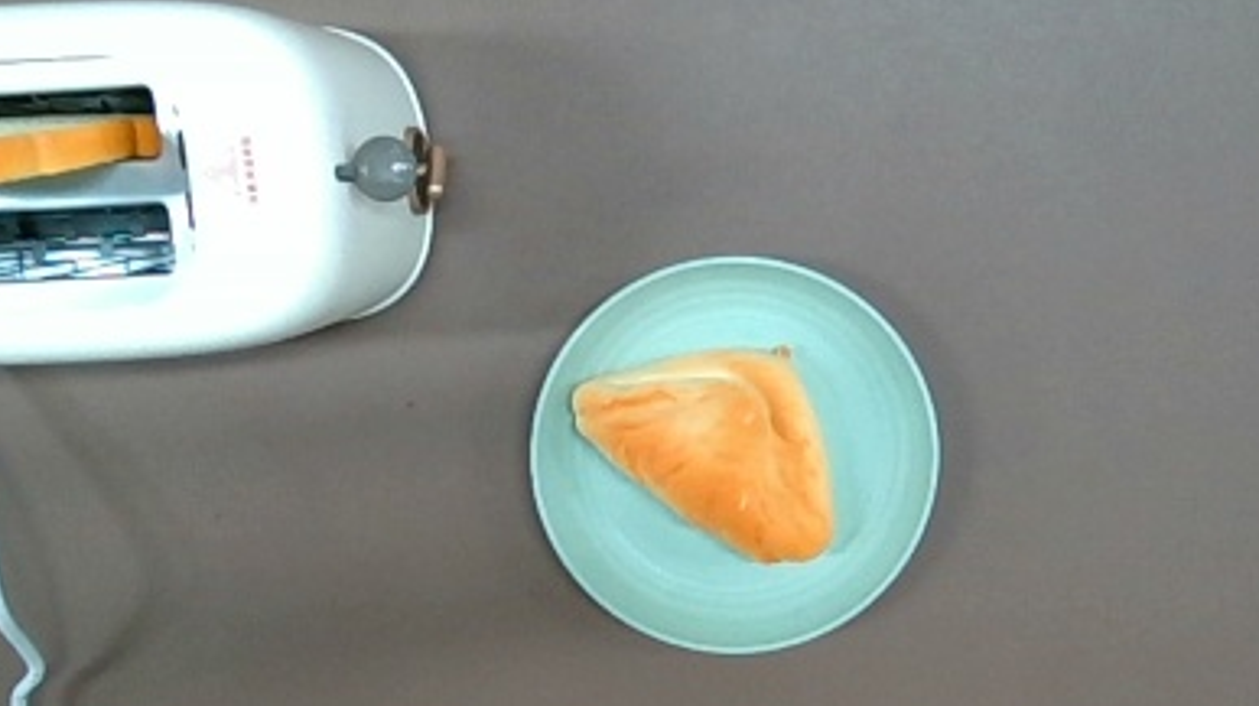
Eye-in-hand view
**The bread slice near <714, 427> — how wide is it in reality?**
~0.091 m

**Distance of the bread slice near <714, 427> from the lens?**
~0.585 m

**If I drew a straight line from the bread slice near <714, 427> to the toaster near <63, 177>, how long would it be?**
~0.285 m

